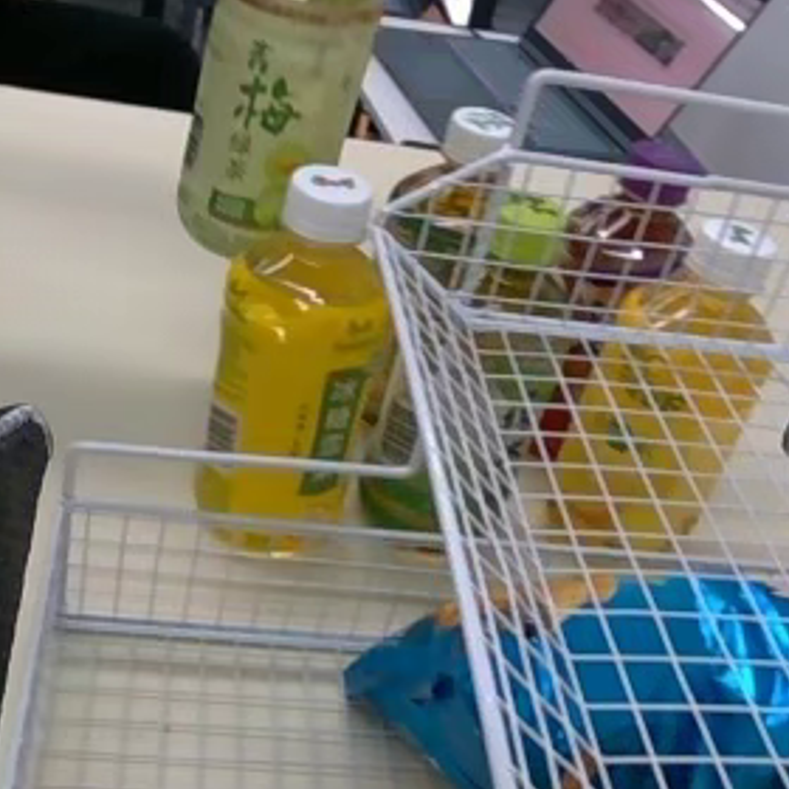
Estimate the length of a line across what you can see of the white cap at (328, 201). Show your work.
Physical span ≈ 2.8 cm
Edge pixels: (321, 239), (336, 167)
Span in pixels = sqrt((336 - 321)^2 + (239 - 167)^2) = 74 px
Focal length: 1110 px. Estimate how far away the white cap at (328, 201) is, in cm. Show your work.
Distance from the camera = focal length * physical span / span in pixels = 1110 * 2.8 / 74 = 42.0 cm
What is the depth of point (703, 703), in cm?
30.5
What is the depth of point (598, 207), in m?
0.490
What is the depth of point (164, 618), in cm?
43.5
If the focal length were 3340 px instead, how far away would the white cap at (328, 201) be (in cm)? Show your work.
Distance from the camera = focal length * physical span / span in pixels = 3340 * 2.8 / 74 = 126.4 cm
